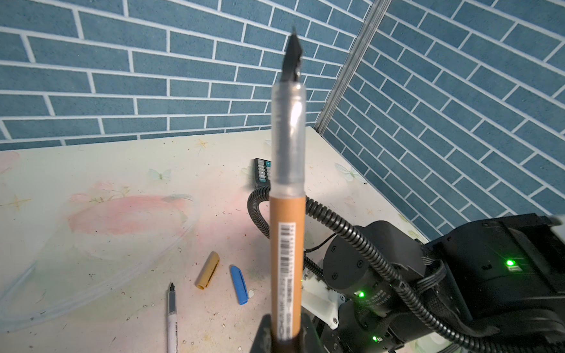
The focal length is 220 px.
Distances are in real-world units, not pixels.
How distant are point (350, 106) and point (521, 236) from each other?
0.720 metres

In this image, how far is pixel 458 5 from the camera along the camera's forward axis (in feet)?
1.847

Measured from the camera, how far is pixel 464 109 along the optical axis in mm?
579

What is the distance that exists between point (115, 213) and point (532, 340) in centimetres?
50.3

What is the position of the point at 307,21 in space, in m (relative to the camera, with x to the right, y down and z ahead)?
(0.065, -0.364, 0.586)

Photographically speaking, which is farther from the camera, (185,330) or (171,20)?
(171,20)

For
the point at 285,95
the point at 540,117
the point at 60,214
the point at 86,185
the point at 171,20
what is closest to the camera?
the point at 285,95

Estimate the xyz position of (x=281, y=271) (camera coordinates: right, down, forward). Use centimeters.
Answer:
(0.0, 3.0, 7.1)

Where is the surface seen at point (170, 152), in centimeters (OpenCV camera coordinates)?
(-25.5, -4.9, 50.6)

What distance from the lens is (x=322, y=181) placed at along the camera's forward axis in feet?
2.099

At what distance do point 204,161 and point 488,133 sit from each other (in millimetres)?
706

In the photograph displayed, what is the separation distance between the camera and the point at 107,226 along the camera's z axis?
342 mm

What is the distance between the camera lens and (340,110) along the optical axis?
85.7 cm

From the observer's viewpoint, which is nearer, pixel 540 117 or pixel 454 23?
pixel 540 117

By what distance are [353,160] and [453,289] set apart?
2.344 ft

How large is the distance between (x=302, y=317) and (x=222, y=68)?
546mm

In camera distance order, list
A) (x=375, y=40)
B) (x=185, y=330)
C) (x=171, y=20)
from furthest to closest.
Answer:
(x=375, y=40), (x=171, y=20), (x=185, y=330)

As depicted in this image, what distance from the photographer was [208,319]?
11.66 inches

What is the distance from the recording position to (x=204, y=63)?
496 mm

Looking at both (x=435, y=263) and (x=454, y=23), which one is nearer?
(x=435, y=263)

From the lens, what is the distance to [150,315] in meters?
0.277

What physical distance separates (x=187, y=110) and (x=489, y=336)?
600 millimetres

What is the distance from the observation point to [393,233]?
0.168 m
